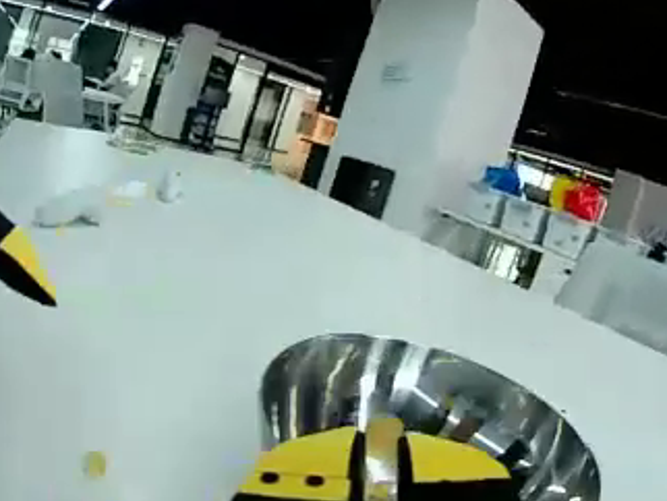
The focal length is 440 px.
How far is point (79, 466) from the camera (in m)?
0.184
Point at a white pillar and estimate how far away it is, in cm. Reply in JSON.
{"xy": [444, 73], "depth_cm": 294.8}
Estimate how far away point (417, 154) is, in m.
3.003
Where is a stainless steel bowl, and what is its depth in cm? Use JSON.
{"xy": [338, 379], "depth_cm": 27.4}
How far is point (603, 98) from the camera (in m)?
4.550
